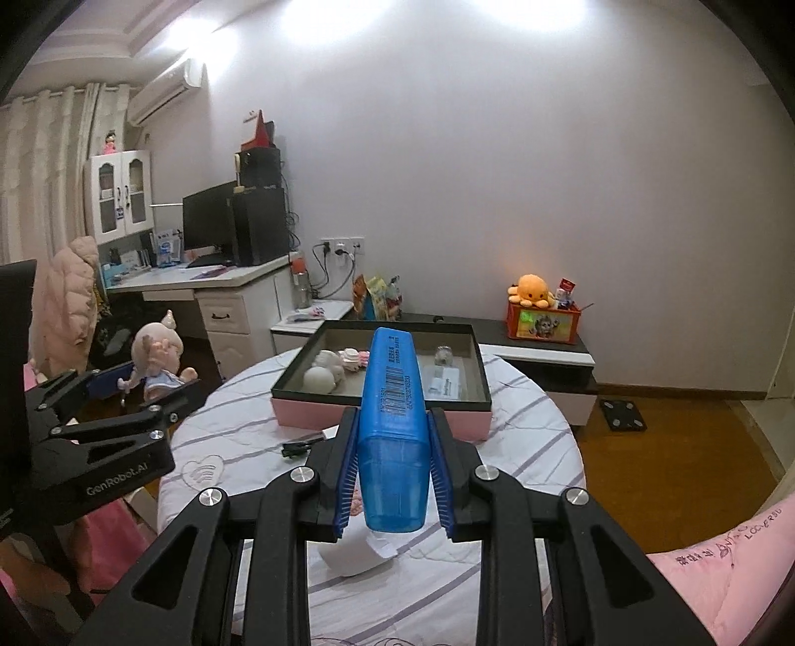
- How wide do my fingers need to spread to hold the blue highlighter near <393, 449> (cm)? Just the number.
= 2.5
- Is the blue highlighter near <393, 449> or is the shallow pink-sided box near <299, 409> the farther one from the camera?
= shallow pink-sided box
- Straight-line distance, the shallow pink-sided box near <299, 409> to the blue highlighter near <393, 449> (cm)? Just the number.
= 30.4
